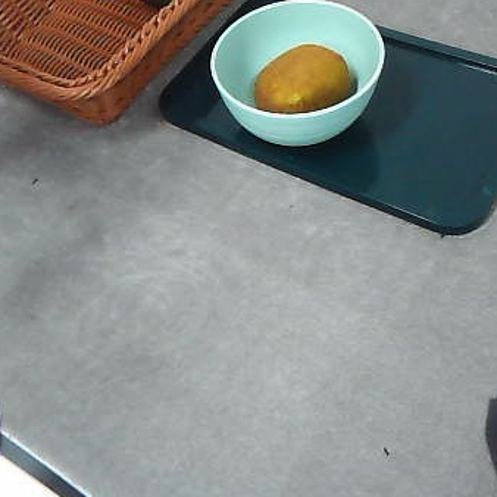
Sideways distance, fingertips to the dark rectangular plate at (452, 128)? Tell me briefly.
15.0 centimeters right.
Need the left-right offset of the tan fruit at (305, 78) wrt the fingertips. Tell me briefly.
My estimate is 4.3 centimeters right.
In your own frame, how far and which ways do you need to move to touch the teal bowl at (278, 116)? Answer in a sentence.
The move is 2.4 centimeters right, 0.2 centimeters up and 34.1 centimeters forward.
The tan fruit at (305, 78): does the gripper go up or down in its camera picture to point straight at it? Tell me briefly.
Up, in the camera frame.
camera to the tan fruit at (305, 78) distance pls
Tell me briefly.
About 46.2 centimeters.
